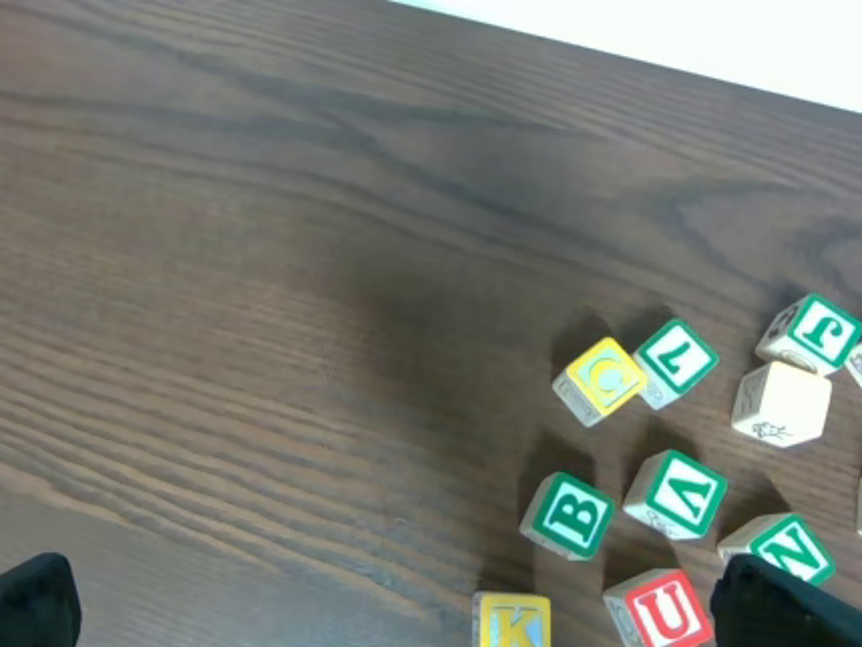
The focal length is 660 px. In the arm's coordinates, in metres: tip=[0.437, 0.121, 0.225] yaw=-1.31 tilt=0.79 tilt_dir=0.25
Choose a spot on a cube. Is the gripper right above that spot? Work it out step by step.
Cube: pixel (664, 625)
Where the gripper would land: (381, 589)
Gap right in the image: about 0.120 m
Gap up in the image: about -0.015 m
Image right, in the arm's axes = (cos(yaw), sin(yaw)) = (cos(-1.31), sin(-1.31)) = (0.258, -0.966)
Image up, in the arm's axes = (-sin(yaw), cos(yaw)) = (0.966, 0.258)
Move = gap right * image right + gap up * image up = 0.120 * (0.258, -0.966) + (-0.015) * (0.966, 0.258) = (0.016, -0.120) m
Goal = tip + move = (0.437, 0.121) + (0.016, -0.120) = (0.453, 0.001) m
Length of the move = sqrt(0.016^2 + (-0.120)^2) = 0.121 m
Lined up (within 0.02 m)? 0.121 >= 0.02, so no
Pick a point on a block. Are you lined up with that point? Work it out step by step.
Block: pixel (784, 394)
Where the gripper would land: (381, 589)
Gap right in the image: about 0.189 m
Gap up in the image: about 0.088 m
Image right, in the arm's axes = (cos(yaw), sin(yaw)) = (cos(-1.31), sin(-1.31)) = (0.258, -0.966)
Image up, in the arm's axes = (-sin(yaw), cos(yaw)) = (0.966, 0.258)
Move = gap right * image right + gap up * image up = 0.189 * (0.258, -0.966) + 0.088 * (0.966, 0.258) = (0.134, -0.160) m
Goal = tip + move = (0.437, 0.121) + (0.134, -0.160) = (0.571, -0.039) m
Length of the move = sqrt(0.134^2 + (-0.160)^2) = 0.209 m
Lined up (within 0.02 m)? 0.209 >= 0.02, so no
